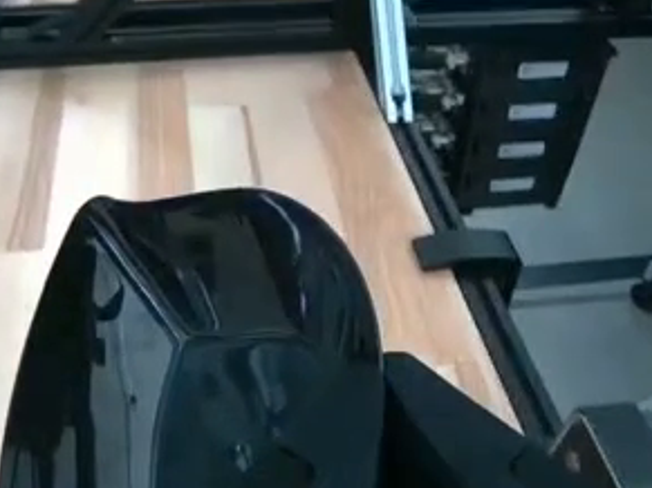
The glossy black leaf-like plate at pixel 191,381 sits 12cm from the camera.
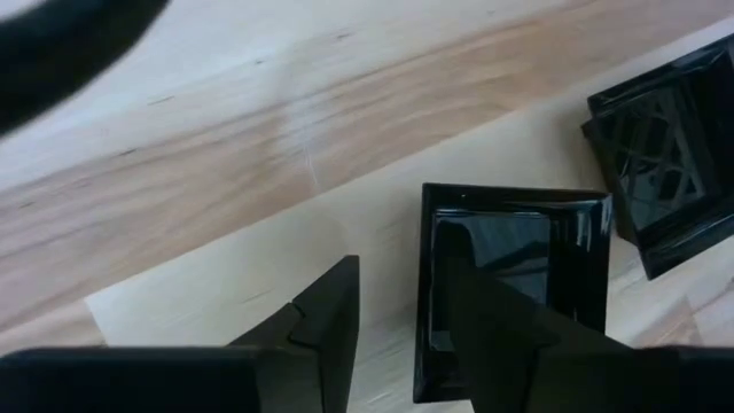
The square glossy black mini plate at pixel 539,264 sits 12cm from the camera.
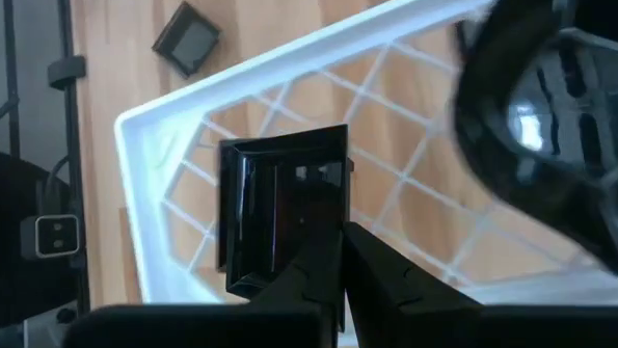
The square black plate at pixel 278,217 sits 14cm from the camera.
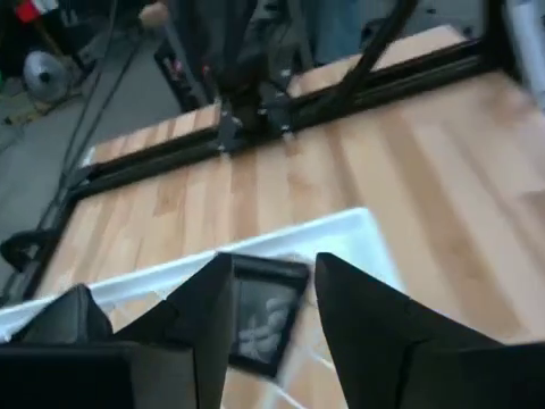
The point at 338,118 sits 59cm from the camera.
